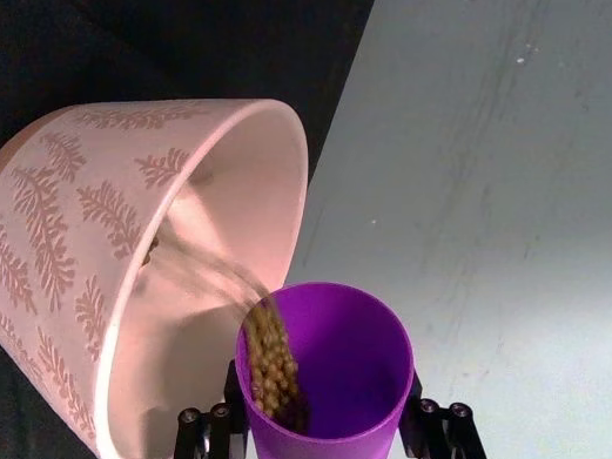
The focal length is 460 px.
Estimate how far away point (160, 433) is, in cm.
16.8
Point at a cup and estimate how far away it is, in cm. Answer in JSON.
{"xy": [350, 348], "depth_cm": 16.3}
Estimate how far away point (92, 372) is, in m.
0.11
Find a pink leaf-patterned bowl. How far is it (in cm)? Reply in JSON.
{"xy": [126, 227], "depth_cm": 11.3}
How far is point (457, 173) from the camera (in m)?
0.74
